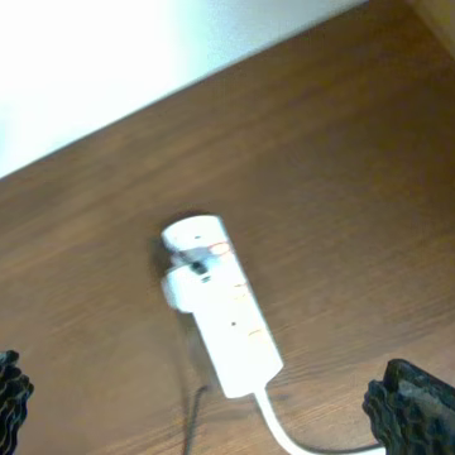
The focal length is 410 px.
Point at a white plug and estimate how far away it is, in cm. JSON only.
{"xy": [205, 285], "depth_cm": 43.6}
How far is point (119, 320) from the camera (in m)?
0.503
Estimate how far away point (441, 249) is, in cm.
45.9
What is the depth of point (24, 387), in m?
0.097
